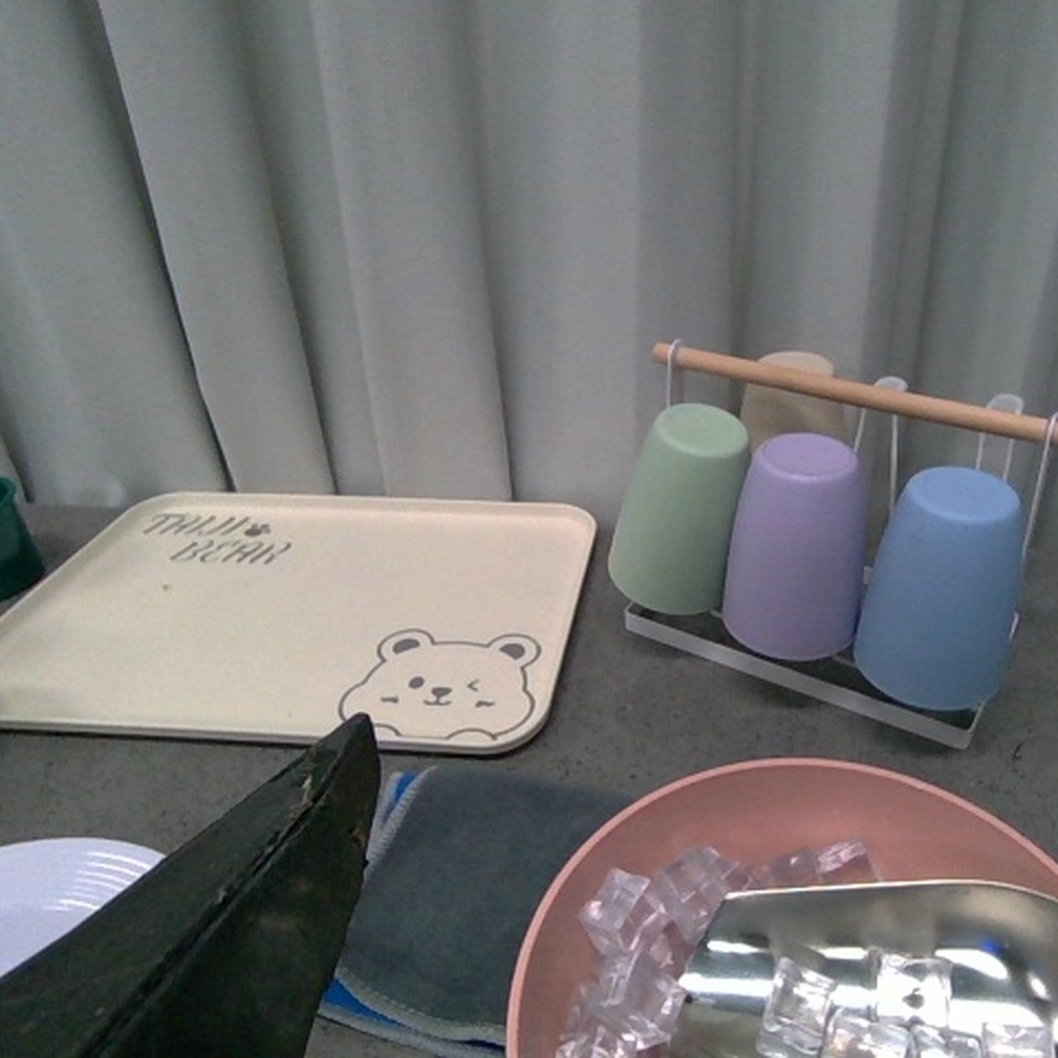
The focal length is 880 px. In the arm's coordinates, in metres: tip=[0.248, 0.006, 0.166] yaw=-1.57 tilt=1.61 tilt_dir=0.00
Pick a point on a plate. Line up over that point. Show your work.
Plate: at (16, 898)
Where the gripper would land: below the picture
Gap right in the picture ≈ -0.299 m
Gap up in the picture ≈ 0.190 m
Picture right, in the arm's axes = (cos(yaw), sin(yaw)) = (cos(-1.57), sin(-1.57)) = (0.001, -1.000)
Picture up, in the arm's axes = (-sin(yaw), cos(yaw)) = (1.000, 0.001)
Move = gap right * picture right + gap up * picture up = -0.299 * (0.001, -1.000) + 0.190 * (1.000, 0.001) = (0.190, 0.299) m
New position = tip + move = (0.248, 0.006) + (0.190, 0.299) = (0.438, 0.305) m
Length of the move = sqrt(0.190^2 + 0.299^2) = 0.354 m
Already lined up (within 0.02 m)? 0.354 >= 0.02, so no
